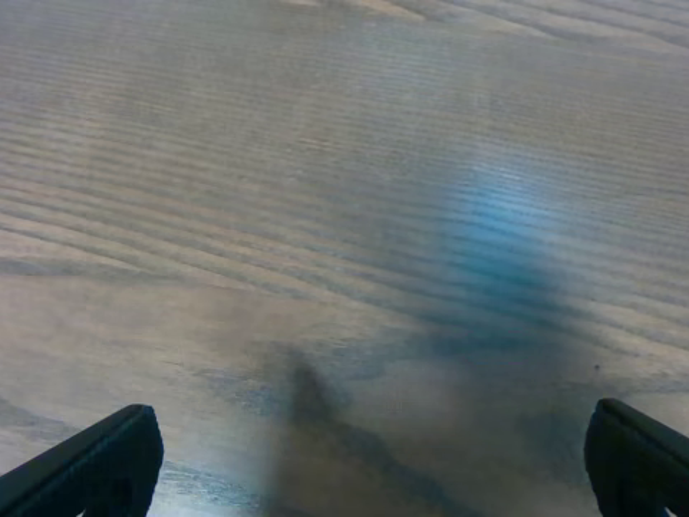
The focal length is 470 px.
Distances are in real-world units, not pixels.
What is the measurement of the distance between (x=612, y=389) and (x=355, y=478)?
4.05 inches

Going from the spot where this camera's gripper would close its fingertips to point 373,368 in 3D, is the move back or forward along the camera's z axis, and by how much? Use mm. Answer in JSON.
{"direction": "forward", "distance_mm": 85}

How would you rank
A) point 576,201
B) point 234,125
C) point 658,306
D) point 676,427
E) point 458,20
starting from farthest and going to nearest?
point 458,20
point 234,125
point 576,201
point 658,306
point 676,427

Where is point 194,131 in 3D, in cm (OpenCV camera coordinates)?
(-7.4, -6.3, 23.5)

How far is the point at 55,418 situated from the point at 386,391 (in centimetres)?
12.4

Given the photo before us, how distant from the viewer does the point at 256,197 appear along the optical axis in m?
0.217

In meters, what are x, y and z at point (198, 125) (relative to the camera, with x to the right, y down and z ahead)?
(-0.073, -0.066, 0.236)

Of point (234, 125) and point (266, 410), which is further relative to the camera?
point (234, 125)

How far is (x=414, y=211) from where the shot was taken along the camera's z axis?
0.210 meters

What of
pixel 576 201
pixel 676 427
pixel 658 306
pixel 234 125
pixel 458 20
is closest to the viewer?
pixel 676 427

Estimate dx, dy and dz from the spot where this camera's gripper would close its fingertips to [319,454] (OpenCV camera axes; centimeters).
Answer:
(-1.2, 3.7, 7.3)

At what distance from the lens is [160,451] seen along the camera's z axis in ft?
0.337

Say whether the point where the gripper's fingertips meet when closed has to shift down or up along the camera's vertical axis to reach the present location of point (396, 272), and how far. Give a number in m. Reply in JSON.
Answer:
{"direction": "up", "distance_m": 0.028}

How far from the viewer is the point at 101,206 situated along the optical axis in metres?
0.217

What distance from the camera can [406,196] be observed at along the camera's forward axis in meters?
0.214

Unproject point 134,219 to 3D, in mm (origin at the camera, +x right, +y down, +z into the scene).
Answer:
(-94, -18, 214)

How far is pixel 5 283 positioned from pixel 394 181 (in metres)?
0.174

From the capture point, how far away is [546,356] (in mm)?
179

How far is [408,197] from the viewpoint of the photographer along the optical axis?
0.701 feet

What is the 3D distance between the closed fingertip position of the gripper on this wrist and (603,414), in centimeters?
4.6

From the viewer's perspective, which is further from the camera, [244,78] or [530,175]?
[244,78]

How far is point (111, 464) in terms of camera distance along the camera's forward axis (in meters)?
0.084

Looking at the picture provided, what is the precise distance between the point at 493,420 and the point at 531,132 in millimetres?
141

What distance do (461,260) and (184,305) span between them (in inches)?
4.63

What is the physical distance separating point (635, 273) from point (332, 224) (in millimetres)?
132

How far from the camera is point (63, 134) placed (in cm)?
23.6

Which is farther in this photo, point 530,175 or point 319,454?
point 530,175
